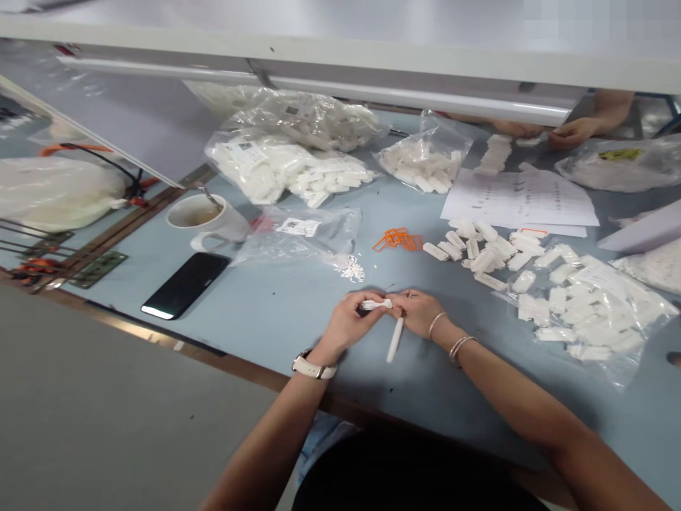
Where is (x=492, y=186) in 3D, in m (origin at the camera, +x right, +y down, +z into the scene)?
(0.356, -0.220, 0.457)

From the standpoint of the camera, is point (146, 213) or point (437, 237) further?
point (146, 213)

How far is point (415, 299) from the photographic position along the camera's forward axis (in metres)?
0.33

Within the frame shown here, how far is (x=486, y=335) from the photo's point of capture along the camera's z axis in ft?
1.05

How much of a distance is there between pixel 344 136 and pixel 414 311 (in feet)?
2.13

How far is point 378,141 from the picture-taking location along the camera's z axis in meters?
0.65

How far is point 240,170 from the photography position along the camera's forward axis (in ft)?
1.79

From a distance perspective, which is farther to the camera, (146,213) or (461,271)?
(146,213)

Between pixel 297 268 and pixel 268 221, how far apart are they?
16.4 cm

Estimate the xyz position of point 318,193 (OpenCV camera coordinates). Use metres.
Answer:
(-0.044, -0.184, 0.542)

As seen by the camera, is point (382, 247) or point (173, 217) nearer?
point (382, 247)

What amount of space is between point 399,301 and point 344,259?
0.565 feet

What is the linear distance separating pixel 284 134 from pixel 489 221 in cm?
53.1

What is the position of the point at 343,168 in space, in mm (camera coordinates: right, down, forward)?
(9, -264, 534)

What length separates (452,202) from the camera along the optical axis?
1.535ft

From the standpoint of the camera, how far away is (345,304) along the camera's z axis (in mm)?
357

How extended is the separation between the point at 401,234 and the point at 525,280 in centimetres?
26.4

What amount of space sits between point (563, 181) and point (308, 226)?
58.4 cm

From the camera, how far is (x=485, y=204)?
43.6 centimetres

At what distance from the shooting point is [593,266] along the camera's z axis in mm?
270

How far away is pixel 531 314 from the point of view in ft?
0.99
